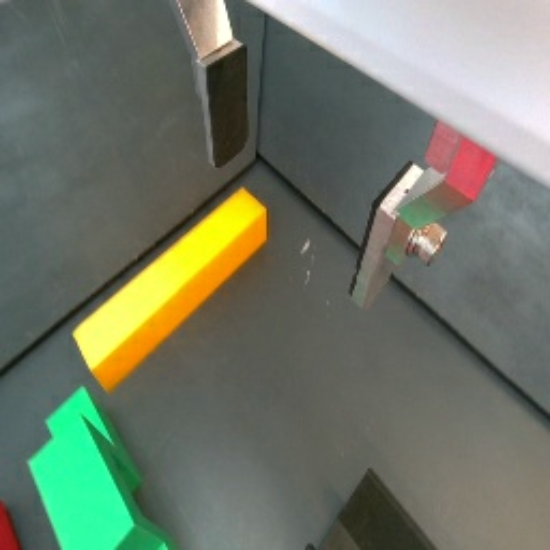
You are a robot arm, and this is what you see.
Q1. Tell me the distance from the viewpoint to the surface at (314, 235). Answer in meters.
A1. Close to 0.389 m.

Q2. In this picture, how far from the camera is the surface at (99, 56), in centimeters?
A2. That's 29.7 cm.

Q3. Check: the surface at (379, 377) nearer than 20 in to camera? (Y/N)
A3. Y

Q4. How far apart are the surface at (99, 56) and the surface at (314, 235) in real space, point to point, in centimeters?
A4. Around 25.0 cm.

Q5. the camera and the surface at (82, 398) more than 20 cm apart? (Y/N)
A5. Y

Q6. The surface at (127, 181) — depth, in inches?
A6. Maybe 13.9 in.

